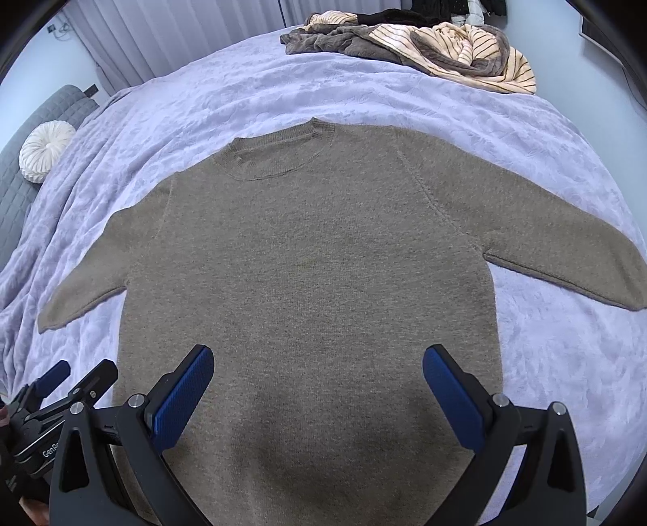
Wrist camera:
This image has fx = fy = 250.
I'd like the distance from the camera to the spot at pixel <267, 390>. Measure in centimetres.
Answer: 17.2 centimeters
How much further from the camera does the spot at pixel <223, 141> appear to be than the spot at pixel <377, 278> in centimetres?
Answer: 11.7 centimeters
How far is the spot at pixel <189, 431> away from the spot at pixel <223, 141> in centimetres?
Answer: 37.2 centimeters
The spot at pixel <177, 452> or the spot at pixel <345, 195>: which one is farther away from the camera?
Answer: The spot at pixel <345, 195>
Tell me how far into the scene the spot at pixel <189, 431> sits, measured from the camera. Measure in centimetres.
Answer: 16.0 centimeters
